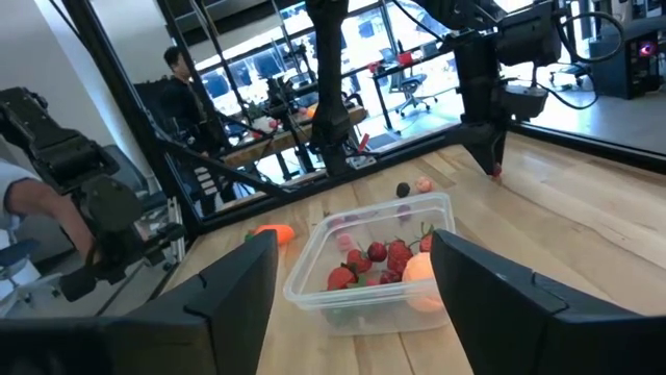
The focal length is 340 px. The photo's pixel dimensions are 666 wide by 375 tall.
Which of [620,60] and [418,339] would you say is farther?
[620,60]

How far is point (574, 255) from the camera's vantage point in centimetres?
33.9

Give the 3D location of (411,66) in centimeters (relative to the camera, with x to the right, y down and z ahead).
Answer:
(91.1, -139.5, 385.0)

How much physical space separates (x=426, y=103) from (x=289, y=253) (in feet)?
13.21

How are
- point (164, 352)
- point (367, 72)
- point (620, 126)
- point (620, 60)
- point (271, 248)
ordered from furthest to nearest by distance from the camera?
point (367, 72), point (620, 60), point (620, 126), point (271, 248), point (164, 352)

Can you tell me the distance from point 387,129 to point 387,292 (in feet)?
12.76

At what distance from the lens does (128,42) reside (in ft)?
11.26

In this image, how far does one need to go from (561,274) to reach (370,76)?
150.64 inches

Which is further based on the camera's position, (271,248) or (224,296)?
(271,248)

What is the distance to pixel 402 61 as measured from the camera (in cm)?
382.2

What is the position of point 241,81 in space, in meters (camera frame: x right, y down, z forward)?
(-1.002, -1.196, 3.785)

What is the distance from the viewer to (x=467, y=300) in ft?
0.28

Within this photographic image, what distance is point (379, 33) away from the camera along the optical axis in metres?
3.73

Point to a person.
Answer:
(187, 89)

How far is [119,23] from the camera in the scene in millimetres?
3383

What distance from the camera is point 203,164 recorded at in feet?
2.43

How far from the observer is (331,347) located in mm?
339

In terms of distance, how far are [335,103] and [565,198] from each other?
0.43m
